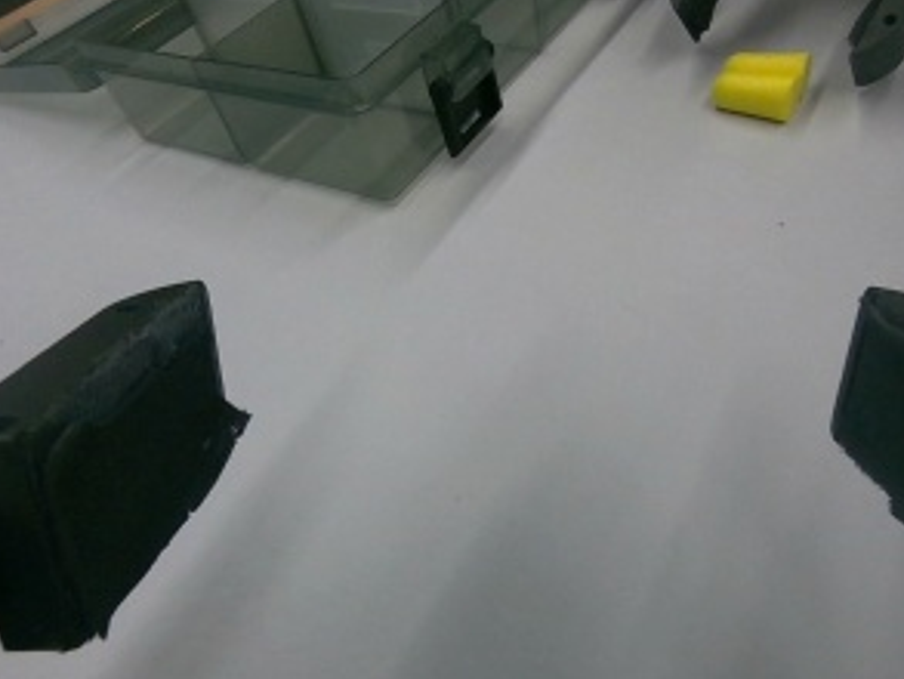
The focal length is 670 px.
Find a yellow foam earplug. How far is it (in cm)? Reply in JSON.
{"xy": [760, 84], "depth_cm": 19.4}
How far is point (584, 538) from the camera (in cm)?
12.7
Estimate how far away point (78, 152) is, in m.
0.262
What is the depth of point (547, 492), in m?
0.135
